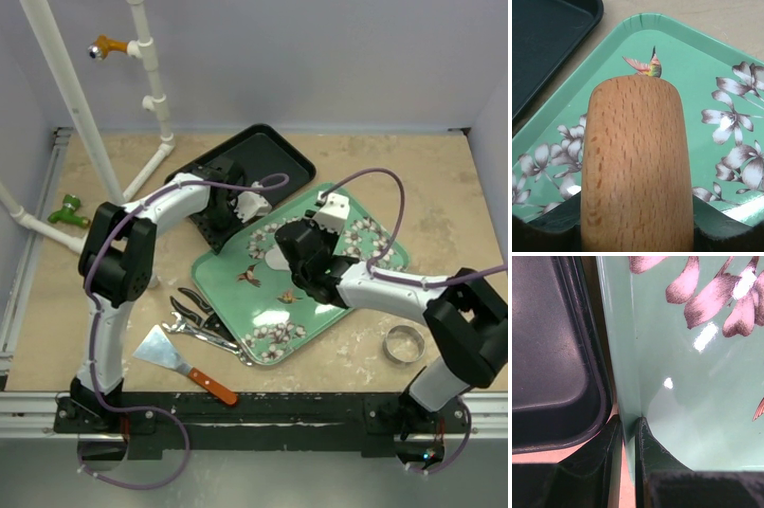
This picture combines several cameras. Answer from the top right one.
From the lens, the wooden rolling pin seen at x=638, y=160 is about 7.4 cm away.
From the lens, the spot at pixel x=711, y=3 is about 33.4 cm away.
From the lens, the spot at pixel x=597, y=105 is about 8.8 cm away.
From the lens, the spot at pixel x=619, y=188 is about 7.0 cm away.
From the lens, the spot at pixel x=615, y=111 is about 8.2 cm away.
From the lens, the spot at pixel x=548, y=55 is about 32.5 cm away.
